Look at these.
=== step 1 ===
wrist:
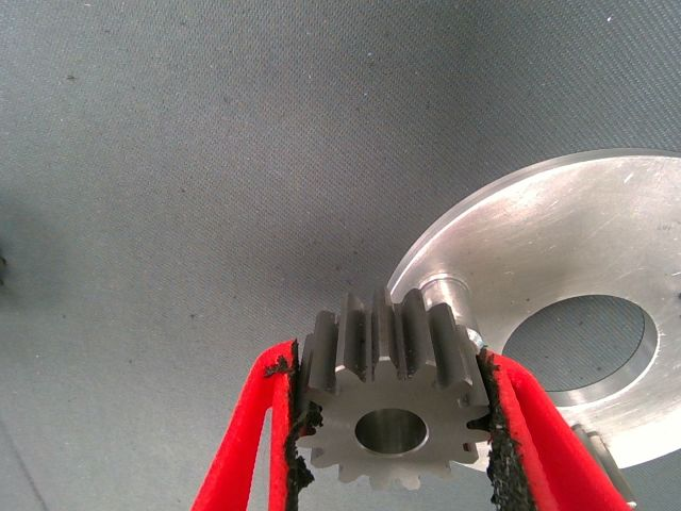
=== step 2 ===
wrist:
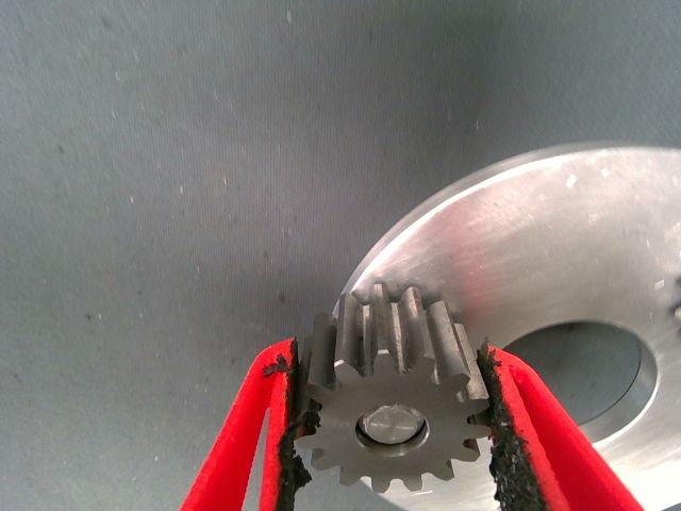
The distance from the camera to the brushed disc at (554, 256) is 98 millimeters.
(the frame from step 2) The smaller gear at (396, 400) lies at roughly 83 millimeters from the camera.
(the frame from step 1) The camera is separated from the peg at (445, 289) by 124 millimeters.
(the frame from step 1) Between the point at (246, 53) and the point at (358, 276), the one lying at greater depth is the point at (358, 276).
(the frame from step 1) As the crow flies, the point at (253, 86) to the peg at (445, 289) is 79 millimeters.
